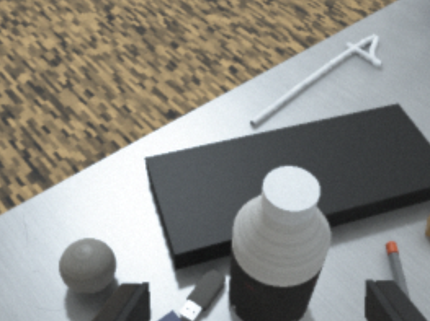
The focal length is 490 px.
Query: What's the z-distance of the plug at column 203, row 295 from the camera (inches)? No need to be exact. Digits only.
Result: 14
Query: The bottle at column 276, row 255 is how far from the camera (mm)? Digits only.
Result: 264
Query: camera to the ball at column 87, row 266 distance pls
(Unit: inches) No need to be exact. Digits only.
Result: 13
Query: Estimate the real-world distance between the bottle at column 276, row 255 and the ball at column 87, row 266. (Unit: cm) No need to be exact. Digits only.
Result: 14
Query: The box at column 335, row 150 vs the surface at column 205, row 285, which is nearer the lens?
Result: surface at column 205, row 285
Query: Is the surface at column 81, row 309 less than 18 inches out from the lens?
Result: Yep.
